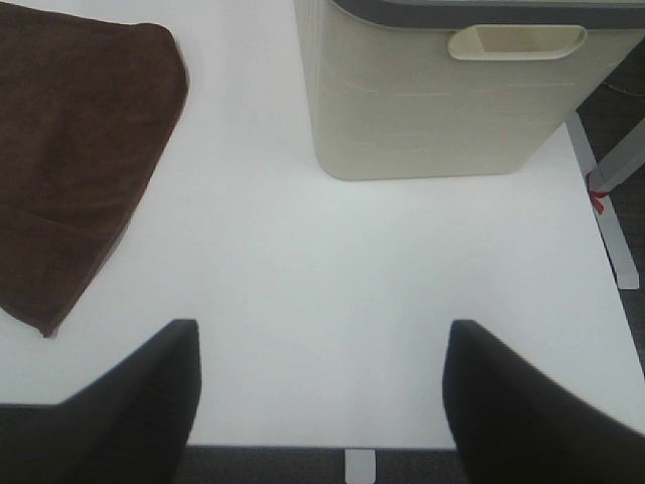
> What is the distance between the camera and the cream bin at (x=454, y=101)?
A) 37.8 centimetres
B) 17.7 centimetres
A
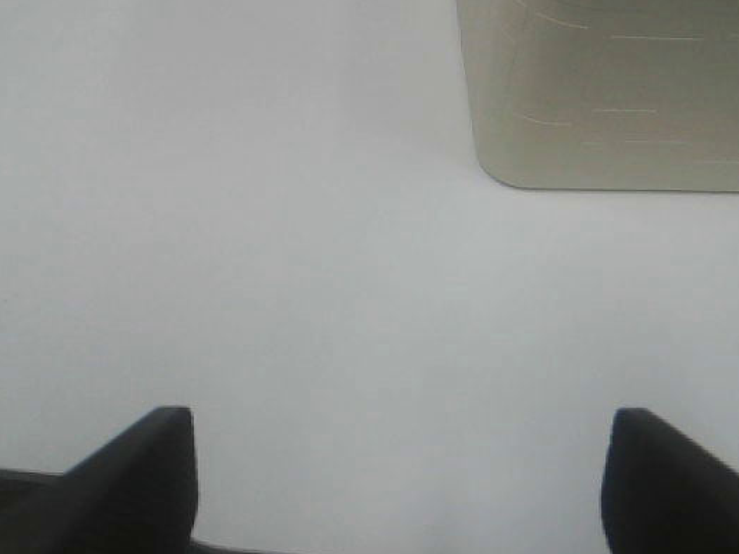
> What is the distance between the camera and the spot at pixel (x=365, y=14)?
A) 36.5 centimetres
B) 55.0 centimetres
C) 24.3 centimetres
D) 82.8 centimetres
B
